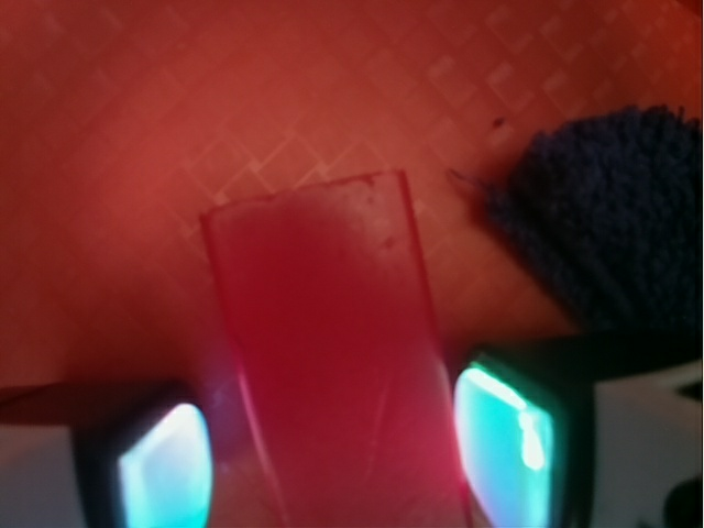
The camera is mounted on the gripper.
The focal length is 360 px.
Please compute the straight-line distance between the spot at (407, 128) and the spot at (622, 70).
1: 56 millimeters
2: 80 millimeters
1
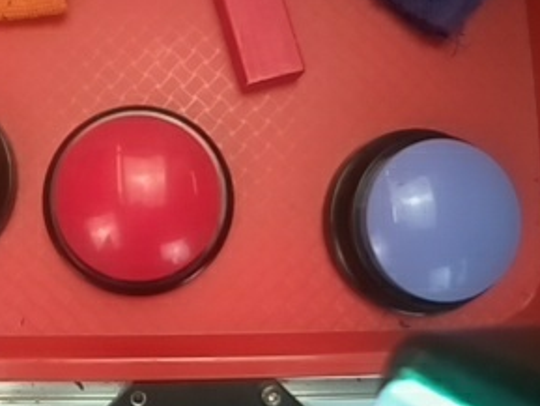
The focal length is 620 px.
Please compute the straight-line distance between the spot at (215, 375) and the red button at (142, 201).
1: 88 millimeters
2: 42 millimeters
1
